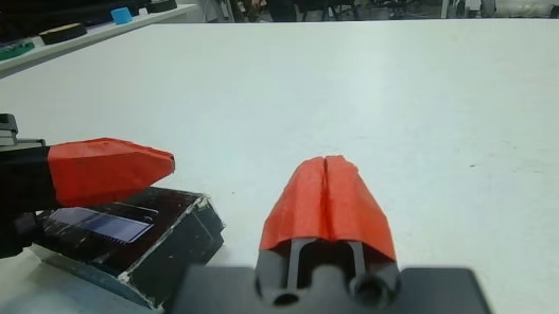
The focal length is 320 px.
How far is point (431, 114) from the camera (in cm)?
28.1
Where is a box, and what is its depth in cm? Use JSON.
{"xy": [133, 247], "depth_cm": 14.0}
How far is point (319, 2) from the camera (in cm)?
265.8
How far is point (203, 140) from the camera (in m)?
0.298
